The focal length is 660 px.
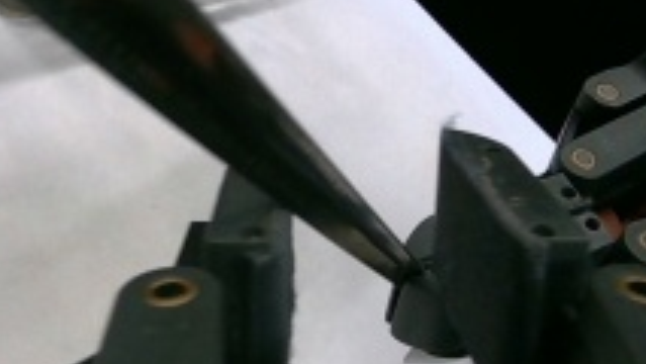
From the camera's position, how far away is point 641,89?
148 mm

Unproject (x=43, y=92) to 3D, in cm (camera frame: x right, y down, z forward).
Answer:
(-9.6, -3.1, 22.4)

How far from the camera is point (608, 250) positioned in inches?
5.03

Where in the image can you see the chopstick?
[125, 4]

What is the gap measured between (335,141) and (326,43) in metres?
0.07

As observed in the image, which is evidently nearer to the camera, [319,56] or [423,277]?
[423,277]

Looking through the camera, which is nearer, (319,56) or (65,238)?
(65,238)

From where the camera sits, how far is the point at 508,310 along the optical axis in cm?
7.6

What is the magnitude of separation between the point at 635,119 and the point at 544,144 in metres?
0.33

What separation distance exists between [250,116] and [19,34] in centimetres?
21.1

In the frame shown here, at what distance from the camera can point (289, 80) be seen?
320 millimetres

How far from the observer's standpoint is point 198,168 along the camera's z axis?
250mm

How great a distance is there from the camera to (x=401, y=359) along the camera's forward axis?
0.26 metres

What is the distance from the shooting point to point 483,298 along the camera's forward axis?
0.08 m

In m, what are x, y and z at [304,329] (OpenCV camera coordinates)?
(-0.007, 0.052, 0.239)

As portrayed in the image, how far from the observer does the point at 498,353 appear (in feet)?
0.26

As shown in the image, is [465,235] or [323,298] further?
[323,298]

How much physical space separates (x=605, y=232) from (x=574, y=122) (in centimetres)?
2.9
